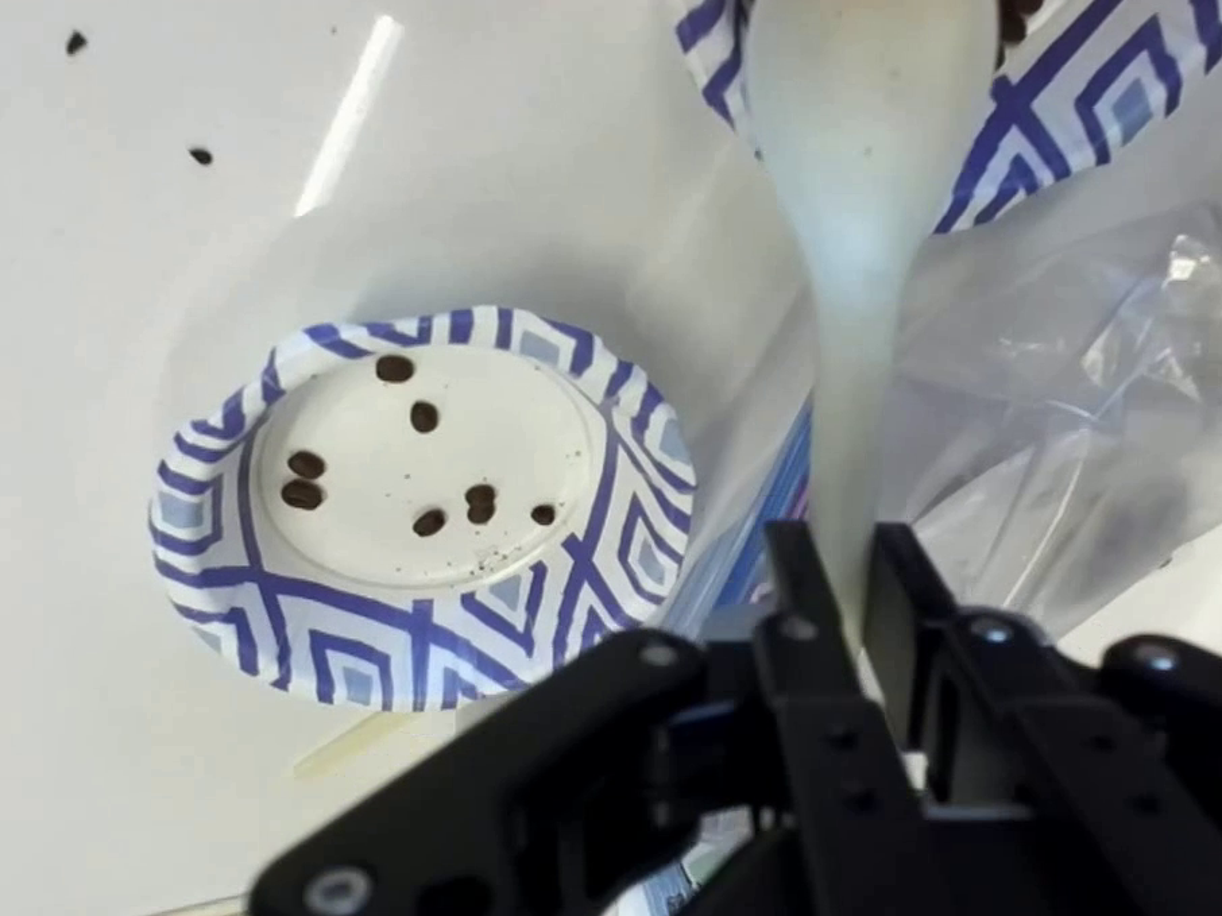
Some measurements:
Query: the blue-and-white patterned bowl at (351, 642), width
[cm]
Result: About 14.6 centimeters.
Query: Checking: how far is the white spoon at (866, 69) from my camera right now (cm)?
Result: The depth is 13.9 centimeters.
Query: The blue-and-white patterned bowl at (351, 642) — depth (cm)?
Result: About 32.1 centimeters from the camera.
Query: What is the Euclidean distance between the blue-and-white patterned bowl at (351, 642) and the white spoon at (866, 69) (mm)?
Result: My estimate is 247 millimeters.
